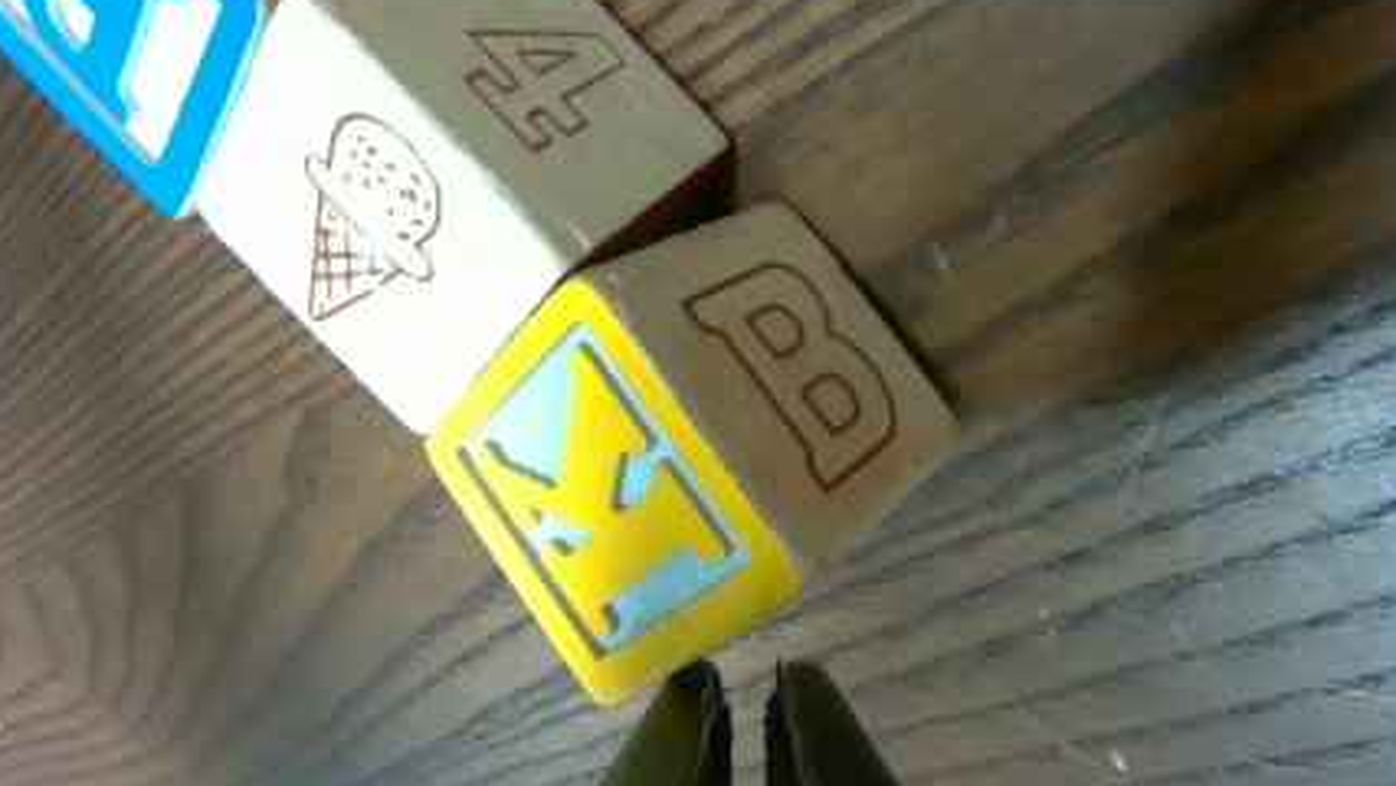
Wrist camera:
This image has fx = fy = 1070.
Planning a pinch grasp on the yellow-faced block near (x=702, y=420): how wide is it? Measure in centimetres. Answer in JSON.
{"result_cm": 4.4}
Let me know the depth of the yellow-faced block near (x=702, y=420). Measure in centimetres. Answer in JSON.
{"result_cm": 8.6}
